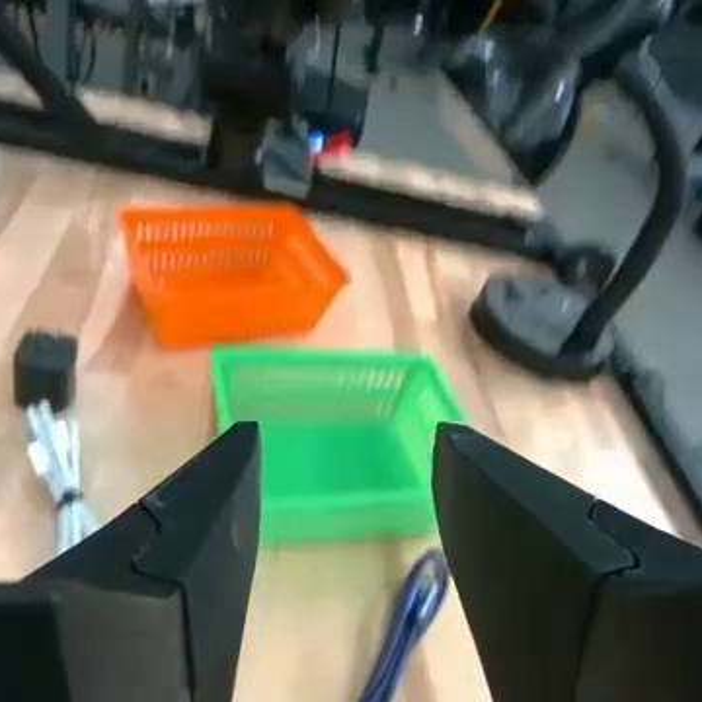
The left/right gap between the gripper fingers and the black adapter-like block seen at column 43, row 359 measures 16 cm to the left.
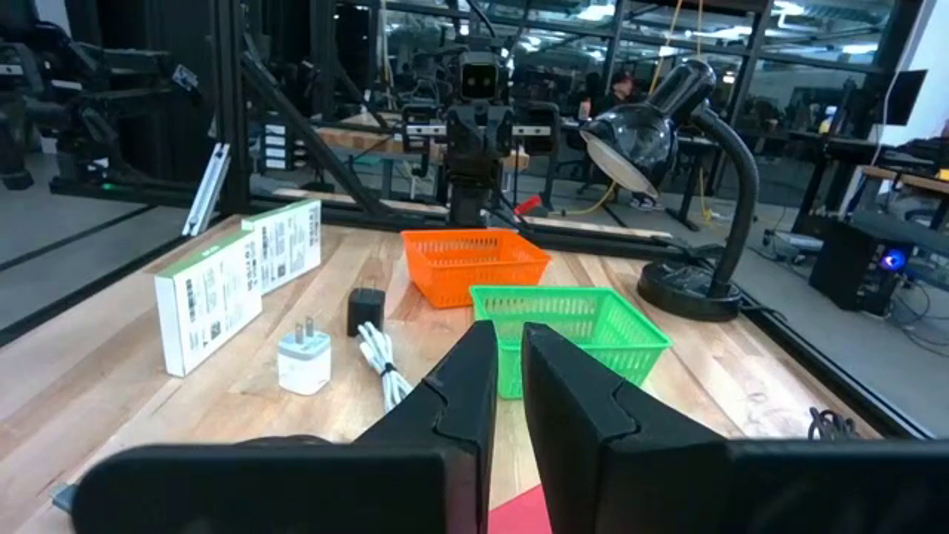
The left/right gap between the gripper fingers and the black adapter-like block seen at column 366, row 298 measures 11 cm to the left.
